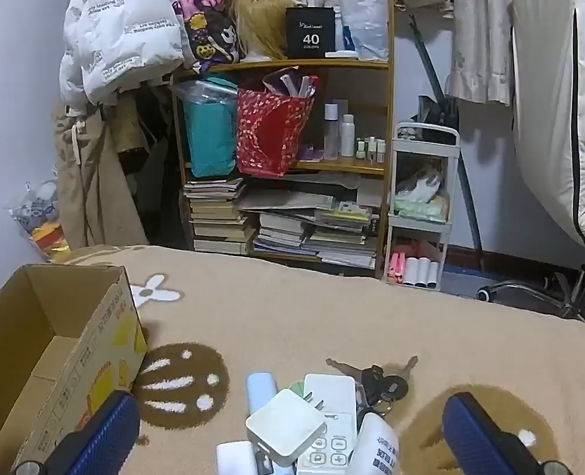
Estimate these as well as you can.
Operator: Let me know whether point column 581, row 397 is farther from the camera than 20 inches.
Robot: no
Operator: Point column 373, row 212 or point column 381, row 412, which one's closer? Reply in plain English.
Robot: Point column 381, row 412 is nearer the lens.
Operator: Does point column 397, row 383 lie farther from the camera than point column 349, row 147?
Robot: no
